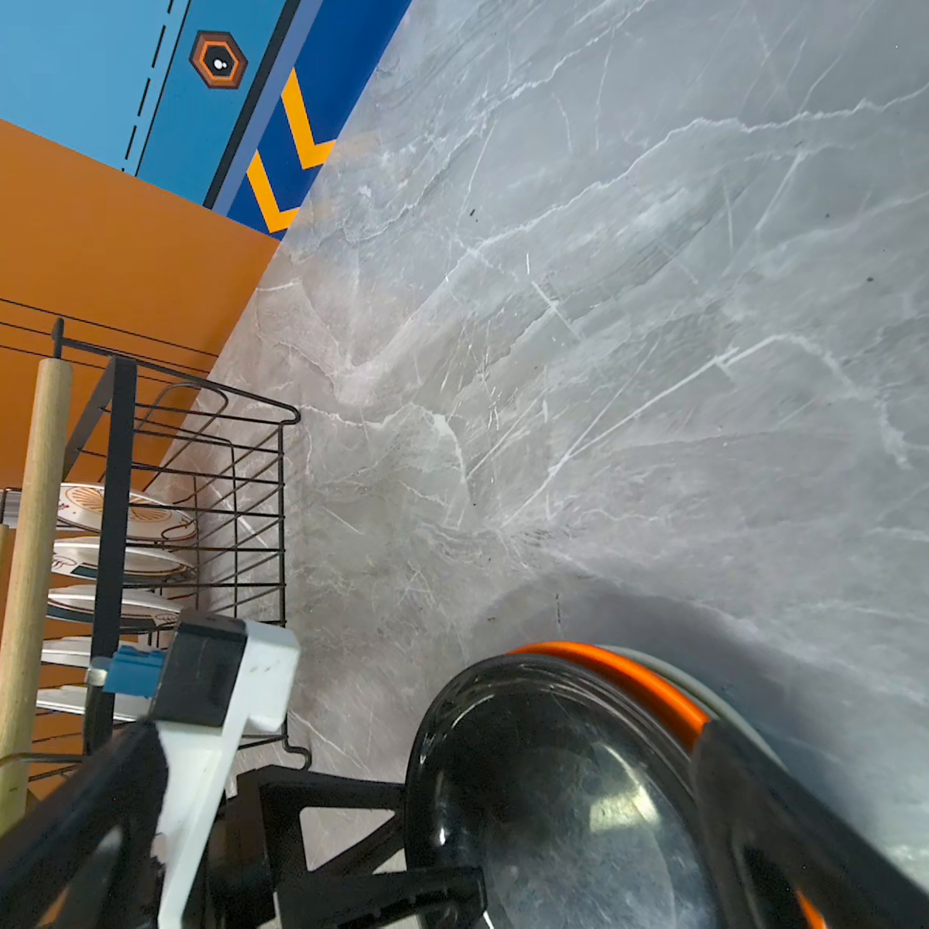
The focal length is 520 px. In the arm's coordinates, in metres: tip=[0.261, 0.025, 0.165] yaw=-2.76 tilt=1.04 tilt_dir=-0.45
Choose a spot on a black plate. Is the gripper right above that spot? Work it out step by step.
Black plate: at (554, 803)
Spot straight below the gripper: (742, 660)
Offset right in the picture ≈ -0.061 m
Offset up in the picture ≈ -0.053 m
Picture right, in the arm's axes = (cos(yaw), sin(yaw)) = (cos(-2.76), sin(-2.76)) = (-0.928, -0.372)
Picture up, in the arm's axes = (-sin(yaw), cos(yaw)) = (0.372, -0.928)
Move = offset right · picture right + offset up · picture up = -0.061 · (-0.928, -0.372) + (-0.053) · (0.372, -0.928) = (0.037, 0.072) m
New position = tip + move = (0.261, 0.025) + (0.037, 0.072) = (0.298, 0.097) m
Length of the move = √(0.037² + 0.072²) = 0.081 m
Lined up (within 0.02 m)? 0.081 ≥ 0.02, so no
